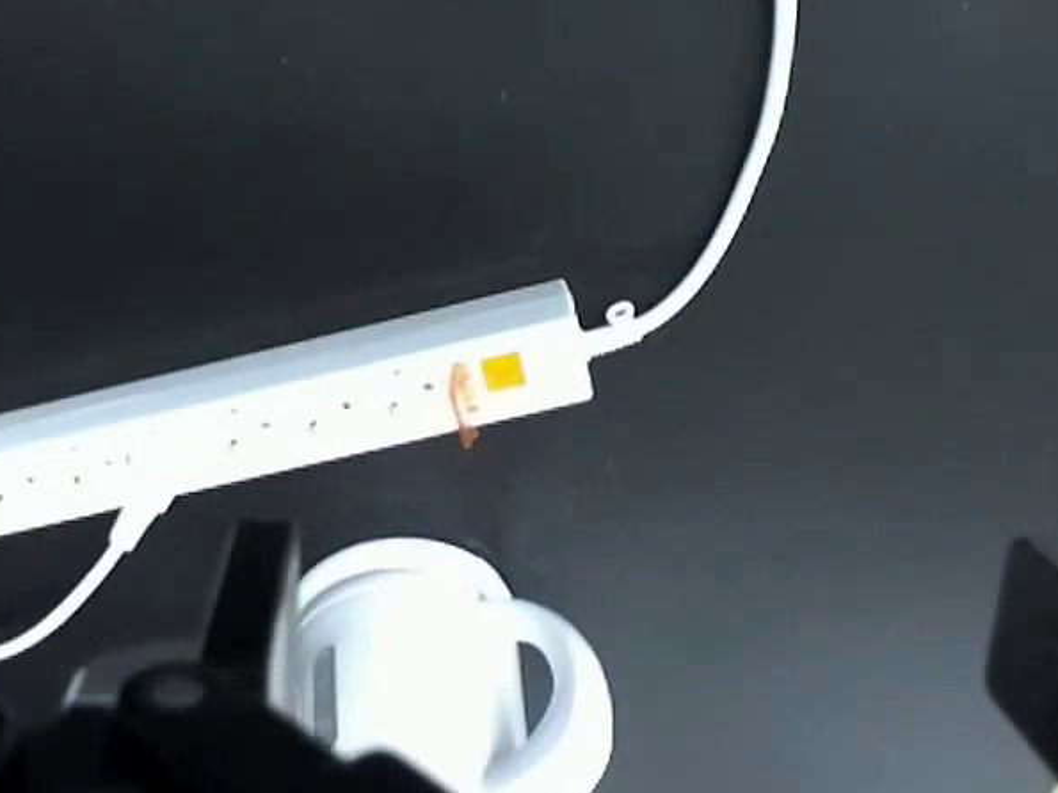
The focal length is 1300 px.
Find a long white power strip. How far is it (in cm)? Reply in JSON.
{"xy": [477, 363], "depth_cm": 62.0}
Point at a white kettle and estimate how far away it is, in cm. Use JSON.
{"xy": [397, 660], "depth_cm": 66.3}
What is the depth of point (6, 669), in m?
0.77
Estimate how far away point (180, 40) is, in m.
0.56
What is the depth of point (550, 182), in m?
0.61
